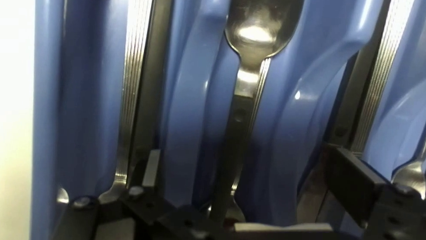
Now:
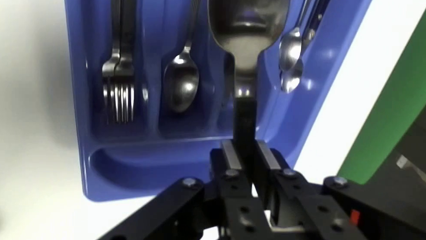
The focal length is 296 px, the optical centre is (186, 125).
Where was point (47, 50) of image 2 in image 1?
[18, 168]
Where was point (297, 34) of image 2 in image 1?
[418, 169]
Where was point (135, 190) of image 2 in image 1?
out of view
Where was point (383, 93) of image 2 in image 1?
out of view
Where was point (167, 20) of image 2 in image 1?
[207, 136]
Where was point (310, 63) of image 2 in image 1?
out of view
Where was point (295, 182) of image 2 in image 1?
on the gripper
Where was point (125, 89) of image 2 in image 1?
hidden
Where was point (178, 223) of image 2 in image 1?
on the gripper
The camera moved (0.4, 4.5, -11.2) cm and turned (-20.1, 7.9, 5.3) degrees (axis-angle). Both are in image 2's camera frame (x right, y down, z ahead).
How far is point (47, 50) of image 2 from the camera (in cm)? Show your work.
Match in image 1: (18, 168)
Lens distortion: small
With the camera's turn undone = (18, 168) rotated by (20.1, -7.9, -5.3) degrees = (-41, 81)
Disparity in x = -41 - 47 = -88 px
Pixels from centre = -41 - 186 = -227 px
Depth = (focal length × move right - pixels from centre × move ahead) / disparity = (296 × 0.4 - (-227) × (-11.2)) / (-88) = (118.4 - 2542.4) / (-88) = -2424 / (-88) = 27.5 cm
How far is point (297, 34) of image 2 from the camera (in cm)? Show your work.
Match in image 1: (418, 169)
Lens distortion: small
With the camera's turn undone = (418, 169) rotated by (20.1, -7.9, -5.3) degrees = (360, 46)
Disparity in x = 360 - 297 = 63 px
Pixels from centre = 360 - 186 = 174 px
Depth = (focal length × move right - pixels from centre × move ahead) / disparity = (296 × 0.4 - 174 × (-11.2)) / 63 = (118.4 - (-1948.8)) / 63 = 2067.2 / 63 = 32.8 cm
